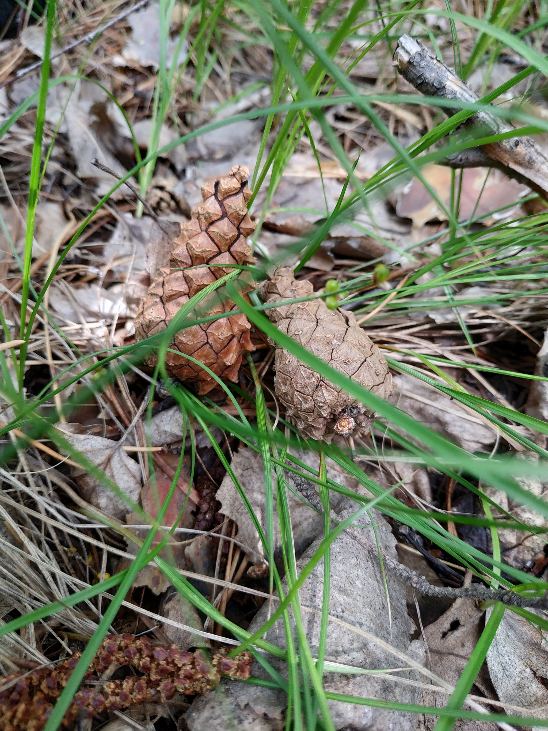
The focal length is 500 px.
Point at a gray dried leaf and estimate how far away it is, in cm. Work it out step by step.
Location: (256, 498)
Opposite edges: (218, 490), (322, 516)
Size in pixels = √((322 - 218)² + (516 - 490)²) = 107 px
Actual size ≈ 2.7 cm
Depth = focal length · actual size / size in pixels = 500 · 2.7 / 107 = 12.6 cm
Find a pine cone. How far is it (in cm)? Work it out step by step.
Location: (179, 286)
Opposite edges: (188, 380), (236, 165)
Size in pixels = √((236 - 188)² + (380 - 165)²) = 220 px
Actual size ≈ 5.4 cm
Depth = focal length · actual size / size in pixels = 500 · 5.4 / 220 = 12.3 cm
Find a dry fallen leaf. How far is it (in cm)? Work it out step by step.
Location: (469, 194)
Opposite edges: (397, 200), (527, 188)
Size in pixels = √((527 - 397)² + (200 - 188)²) = 131 px
Actual size ≈ 4.7 cm
Depth = focal length · actual size / size in pixels = 500 · 4.7 / 131 = 17.9 cm
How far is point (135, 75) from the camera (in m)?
0.196
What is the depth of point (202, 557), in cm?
12.7
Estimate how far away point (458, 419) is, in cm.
14.3
